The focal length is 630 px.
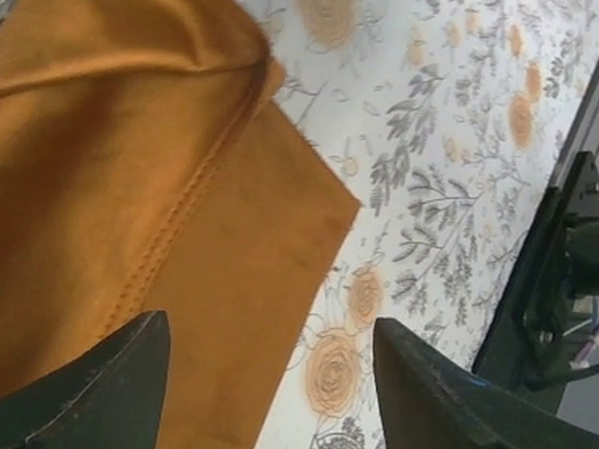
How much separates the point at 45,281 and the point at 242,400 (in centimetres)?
8.6

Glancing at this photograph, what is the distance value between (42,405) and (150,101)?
0.413 feet

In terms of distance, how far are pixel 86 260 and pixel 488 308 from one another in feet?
0.97

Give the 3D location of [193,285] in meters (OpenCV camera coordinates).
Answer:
(-0.036, 0.021, 0.209)

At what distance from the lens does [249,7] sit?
0.26 m

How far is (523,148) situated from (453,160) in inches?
4.19

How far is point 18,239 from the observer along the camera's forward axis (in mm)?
169

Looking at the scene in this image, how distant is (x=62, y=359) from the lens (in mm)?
180

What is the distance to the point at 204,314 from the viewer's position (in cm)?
21.3

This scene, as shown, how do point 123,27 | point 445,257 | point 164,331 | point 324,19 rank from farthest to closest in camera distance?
point 445,257, point 324,19, point 123,27, point 164,331

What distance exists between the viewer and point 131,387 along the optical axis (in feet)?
0.36

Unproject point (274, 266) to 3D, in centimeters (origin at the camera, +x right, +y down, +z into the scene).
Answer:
(-0.9, 1.6, 23.6)

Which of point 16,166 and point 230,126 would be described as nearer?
point 16,166

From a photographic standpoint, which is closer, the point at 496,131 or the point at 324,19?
the point at 324,19

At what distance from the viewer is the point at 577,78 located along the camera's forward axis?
0.55 meters

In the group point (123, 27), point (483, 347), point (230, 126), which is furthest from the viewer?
point (483, 347)

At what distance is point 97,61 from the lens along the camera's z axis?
0.588 feet

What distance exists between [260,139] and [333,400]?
128 mm

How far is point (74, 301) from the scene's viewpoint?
0.601 ft

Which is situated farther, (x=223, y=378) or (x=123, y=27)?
(x=223, y=378)

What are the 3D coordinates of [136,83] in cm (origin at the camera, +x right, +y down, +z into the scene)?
(-5.0, -4.3, 19.1)

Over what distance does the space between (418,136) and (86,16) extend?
0.699 feet

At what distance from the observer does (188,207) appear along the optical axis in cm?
20.6
